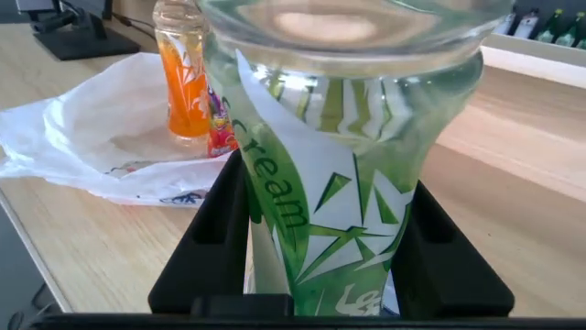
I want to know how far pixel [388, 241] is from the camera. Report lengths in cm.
8.5 cm.
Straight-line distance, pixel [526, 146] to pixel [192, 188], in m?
0.460 m.
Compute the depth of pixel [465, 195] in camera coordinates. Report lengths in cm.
40.4 cm.
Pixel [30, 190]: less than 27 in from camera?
Yep.
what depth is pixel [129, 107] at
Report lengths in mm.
411 mm.
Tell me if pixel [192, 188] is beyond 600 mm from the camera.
Nope.
